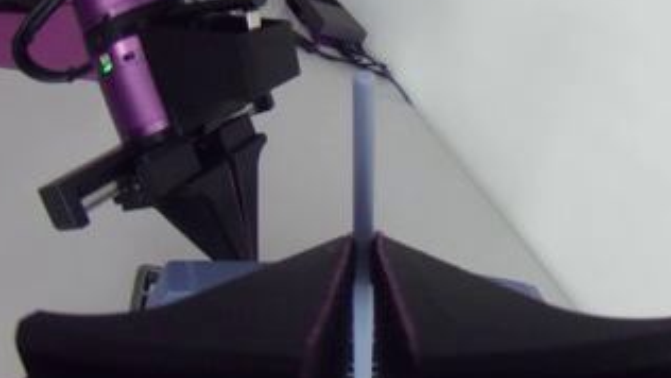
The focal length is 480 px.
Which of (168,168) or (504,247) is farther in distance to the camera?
(504,247)

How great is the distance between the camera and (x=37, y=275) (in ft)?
1.152

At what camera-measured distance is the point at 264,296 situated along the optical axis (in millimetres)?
65

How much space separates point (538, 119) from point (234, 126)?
2.002 feet

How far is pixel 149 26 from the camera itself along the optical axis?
0.198 meters

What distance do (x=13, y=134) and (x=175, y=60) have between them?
38.0cm

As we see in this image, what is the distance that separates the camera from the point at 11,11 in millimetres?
596

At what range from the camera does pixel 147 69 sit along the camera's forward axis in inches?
8.04

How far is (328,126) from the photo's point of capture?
0.756 metres

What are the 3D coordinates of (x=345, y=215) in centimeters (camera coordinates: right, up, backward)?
(1.2, -3.3, -60.3)

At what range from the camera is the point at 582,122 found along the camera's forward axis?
65.1 centimetres

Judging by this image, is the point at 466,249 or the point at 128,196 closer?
the point at 128,196

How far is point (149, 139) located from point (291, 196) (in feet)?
1.255

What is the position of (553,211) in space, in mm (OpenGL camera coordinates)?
(333, -42, -694)

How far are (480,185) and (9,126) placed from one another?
72.6 cm

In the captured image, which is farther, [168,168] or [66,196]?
[168,168]

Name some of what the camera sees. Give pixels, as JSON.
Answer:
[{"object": "blue handle", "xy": [364, 166]}]

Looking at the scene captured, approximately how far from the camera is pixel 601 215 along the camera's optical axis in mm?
623
